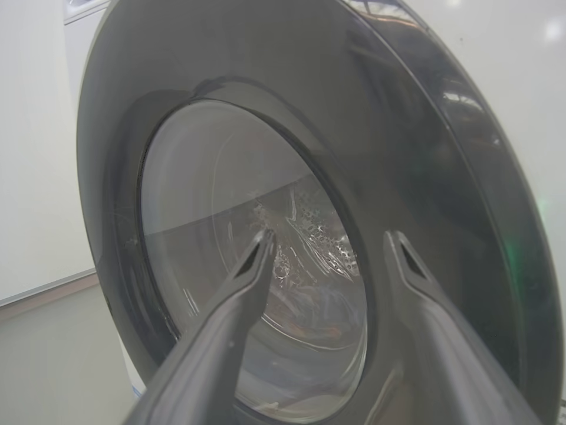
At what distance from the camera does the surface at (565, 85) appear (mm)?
98 mm
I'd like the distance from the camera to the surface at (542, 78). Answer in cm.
10.2 cm
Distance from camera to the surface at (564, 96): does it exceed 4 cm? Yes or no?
Yes
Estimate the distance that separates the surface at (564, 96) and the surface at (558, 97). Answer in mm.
2 mm
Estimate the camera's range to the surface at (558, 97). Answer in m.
0.100 m
